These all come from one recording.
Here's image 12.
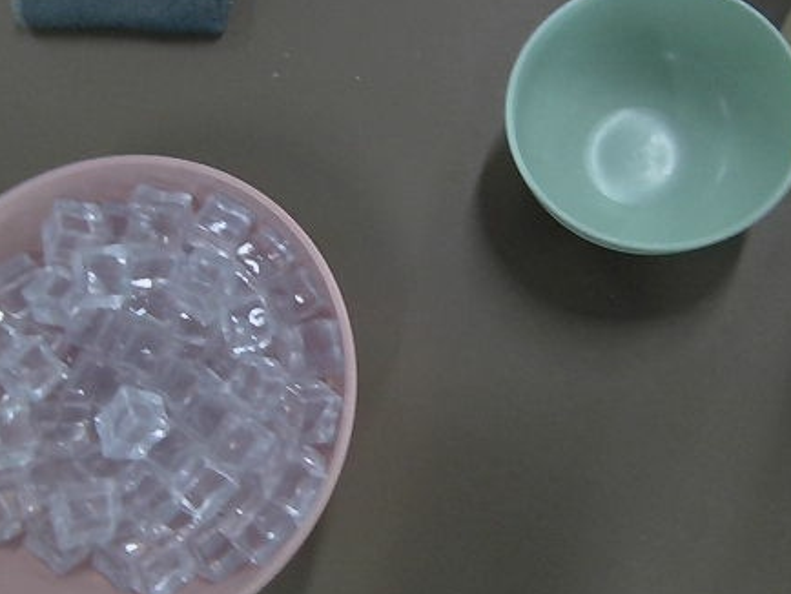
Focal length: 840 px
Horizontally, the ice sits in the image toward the left.
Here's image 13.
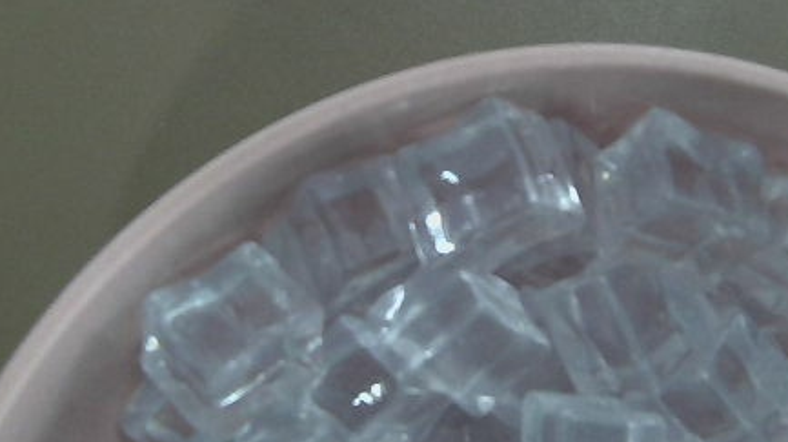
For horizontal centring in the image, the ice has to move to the right.
